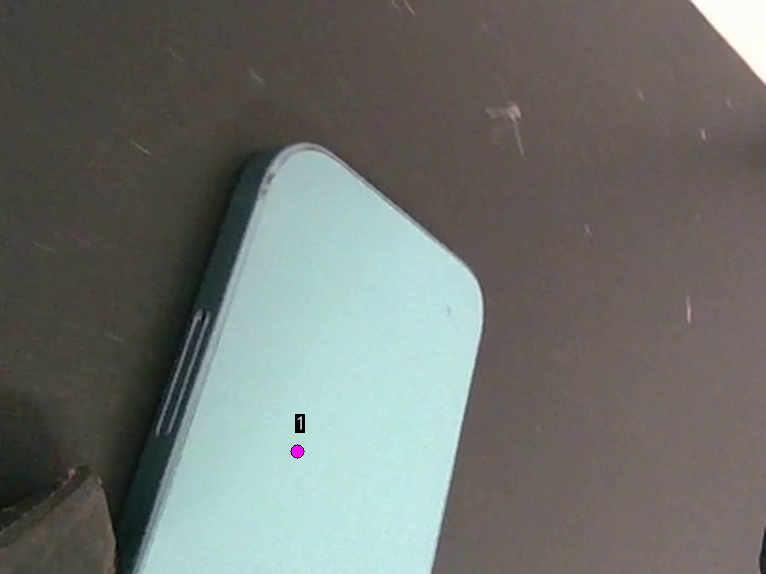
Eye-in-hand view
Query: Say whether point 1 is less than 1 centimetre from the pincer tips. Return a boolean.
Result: False
